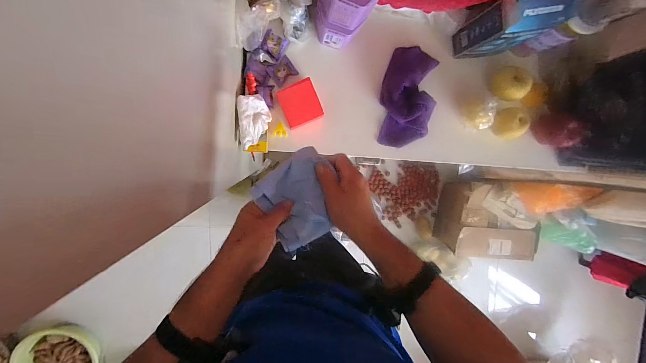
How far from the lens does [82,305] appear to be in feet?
4.82

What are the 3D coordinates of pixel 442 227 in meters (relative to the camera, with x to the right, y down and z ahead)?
(0.632, 0.247, 1.500)

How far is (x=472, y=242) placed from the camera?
4.687 feet

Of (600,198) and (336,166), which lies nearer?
(336,166)

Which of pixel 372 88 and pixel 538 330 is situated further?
pixel 538 330

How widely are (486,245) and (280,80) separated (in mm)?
1311

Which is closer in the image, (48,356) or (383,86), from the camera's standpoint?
(383,86)

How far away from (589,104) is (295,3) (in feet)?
2.51

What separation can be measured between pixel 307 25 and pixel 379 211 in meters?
1.03

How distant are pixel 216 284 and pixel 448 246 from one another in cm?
133.5

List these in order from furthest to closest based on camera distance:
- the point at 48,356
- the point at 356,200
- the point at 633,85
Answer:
the point at 48,356, the point at 633,85, the point at 356,200

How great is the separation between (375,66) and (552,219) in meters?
1.32

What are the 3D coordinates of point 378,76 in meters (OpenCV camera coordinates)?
(0.139, -0.263, 0.706)

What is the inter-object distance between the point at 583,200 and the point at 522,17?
1.04m

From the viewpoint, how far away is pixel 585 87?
28.77 inches

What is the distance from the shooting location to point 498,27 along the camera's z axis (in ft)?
1.85

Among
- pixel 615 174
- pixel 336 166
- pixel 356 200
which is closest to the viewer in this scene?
pixel 356 200

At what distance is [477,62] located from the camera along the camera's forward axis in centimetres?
80.3

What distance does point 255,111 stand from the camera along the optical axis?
0.64 m

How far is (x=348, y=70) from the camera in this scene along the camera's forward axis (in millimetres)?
701

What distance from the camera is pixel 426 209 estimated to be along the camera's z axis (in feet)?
5.07

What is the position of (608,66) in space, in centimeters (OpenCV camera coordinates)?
(68.3, -27.5, 67.7)

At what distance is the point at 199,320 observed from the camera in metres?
0.34
